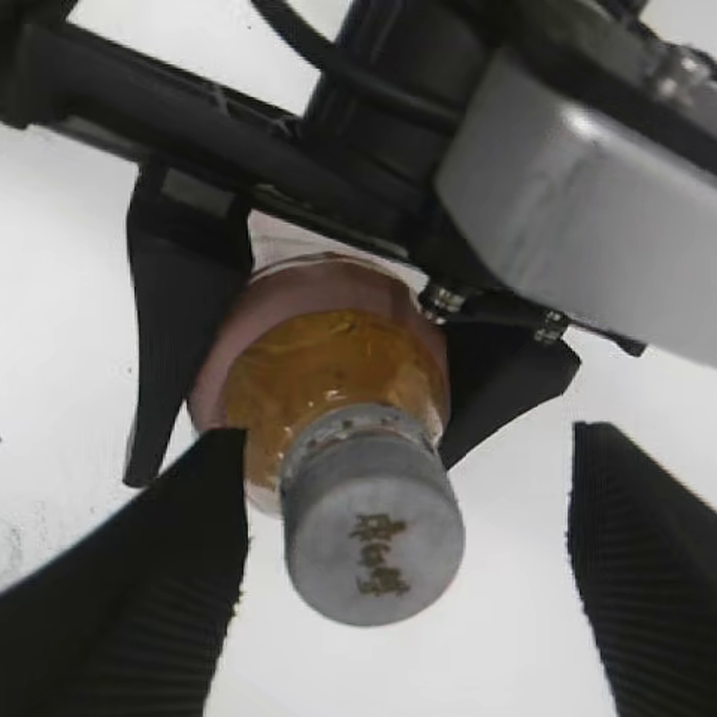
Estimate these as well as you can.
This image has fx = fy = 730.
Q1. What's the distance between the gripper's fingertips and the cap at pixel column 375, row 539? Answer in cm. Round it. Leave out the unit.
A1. 1

